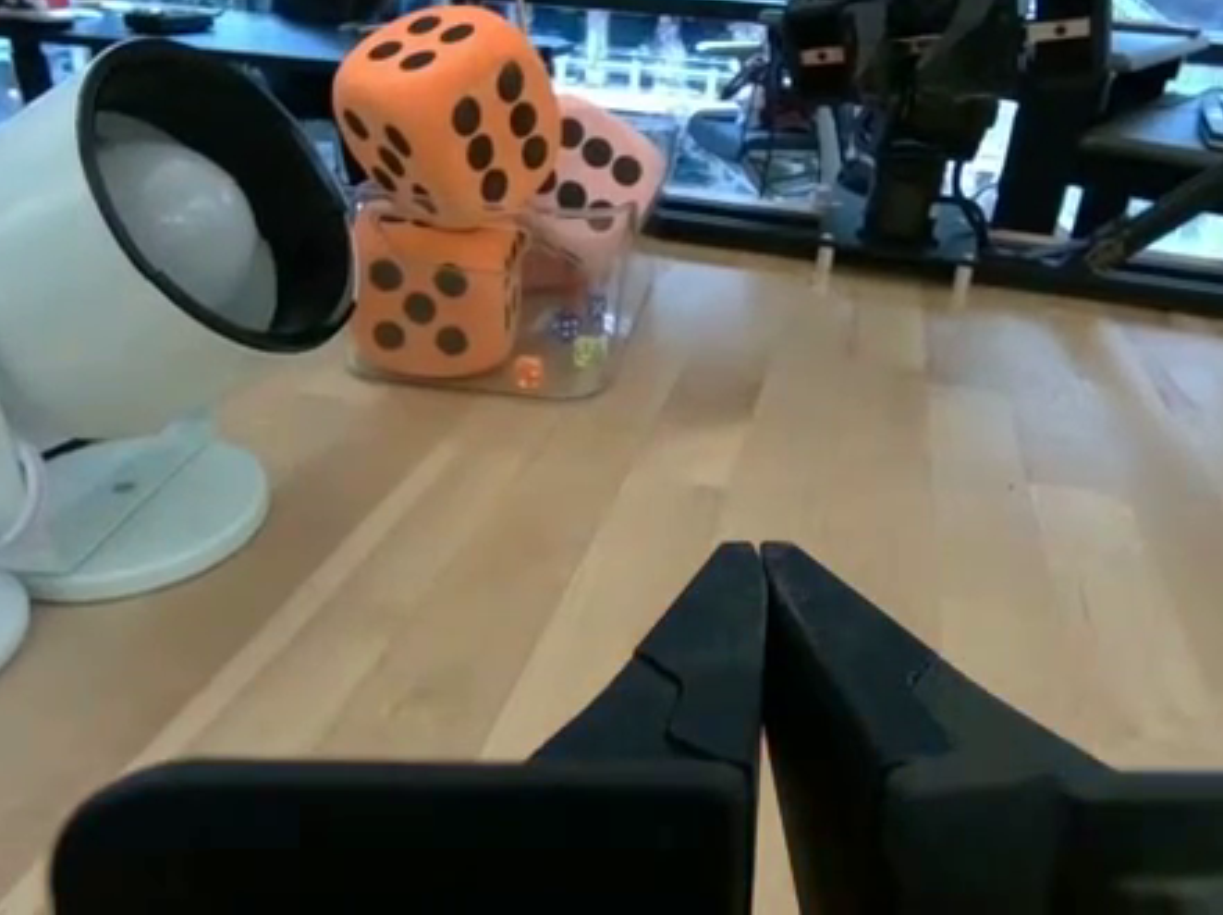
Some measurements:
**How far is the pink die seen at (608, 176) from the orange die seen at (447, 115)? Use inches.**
6.0 inches

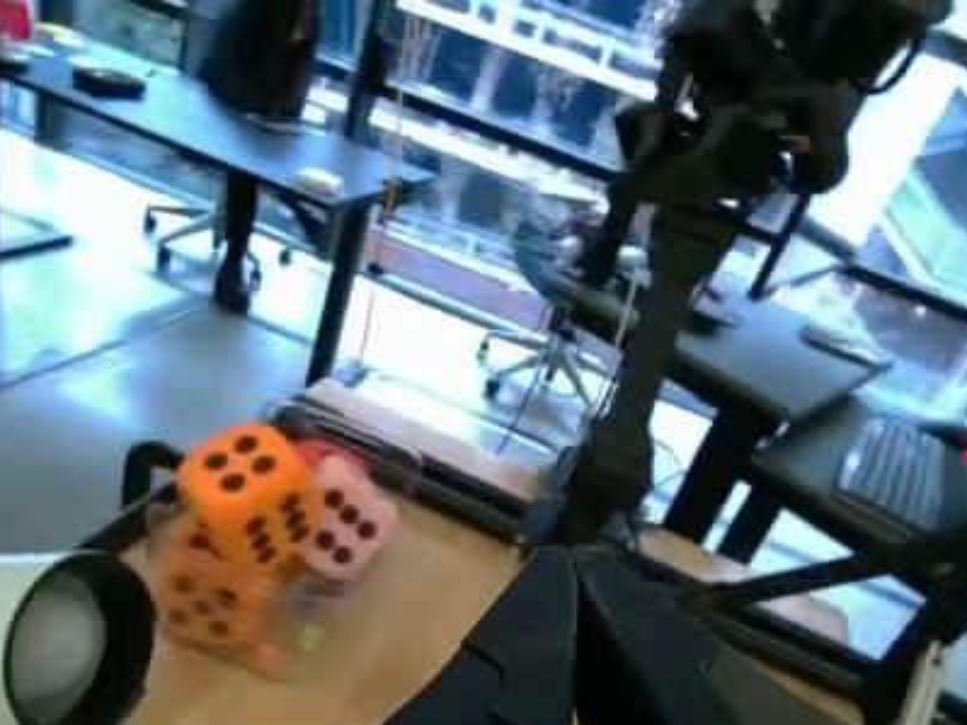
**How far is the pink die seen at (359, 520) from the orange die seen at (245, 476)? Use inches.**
4.4 inches

